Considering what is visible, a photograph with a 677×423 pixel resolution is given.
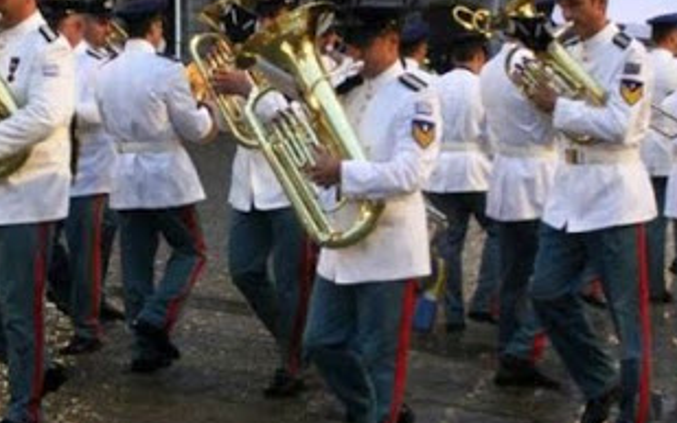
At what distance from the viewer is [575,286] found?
8.73 meters

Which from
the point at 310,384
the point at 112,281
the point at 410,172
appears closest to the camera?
the point at 410,172

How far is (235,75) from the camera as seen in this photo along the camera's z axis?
8.83 m

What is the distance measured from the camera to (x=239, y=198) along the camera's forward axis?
9925mm

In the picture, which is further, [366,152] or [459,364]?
[459,364]

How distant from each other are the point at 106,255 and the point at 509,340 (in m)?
3.11

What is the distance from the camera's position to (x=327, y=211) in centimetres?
769

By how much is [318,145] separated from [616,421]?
2.08 m

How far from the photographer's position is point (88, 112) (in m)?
11.0

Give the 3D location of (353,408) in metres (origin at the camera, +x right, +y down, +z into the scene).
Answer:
(0.07, 0.87, 7.86)

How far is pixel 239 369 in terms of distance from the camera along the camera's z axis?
10202mm

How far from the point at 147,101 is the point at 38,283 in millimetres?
2750

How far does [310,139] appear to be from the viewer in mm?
7621

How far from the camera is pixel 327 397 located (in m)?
9.48

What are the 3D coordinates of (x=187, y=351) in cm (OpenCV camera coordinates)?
(-92, 85, 1071)

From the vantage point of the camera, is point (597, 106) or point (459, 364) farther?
point (459, 364)

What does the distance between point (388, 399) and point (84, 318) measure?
3.77m

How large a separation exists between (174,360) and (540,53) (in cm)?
302

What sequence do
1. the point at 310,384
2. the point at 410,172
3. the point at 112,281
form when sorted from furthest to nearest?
the point at 112,281
the point at 310,384
the point at 410,172

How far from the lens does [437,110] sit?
25.0 ft

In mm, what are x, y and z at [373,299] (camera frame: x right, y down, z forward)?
(147, 372, 7520)

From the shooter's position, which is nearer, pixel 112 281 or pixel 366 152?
pixel 366 152

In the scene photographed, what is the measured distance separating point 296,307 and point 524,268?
5.18 ft
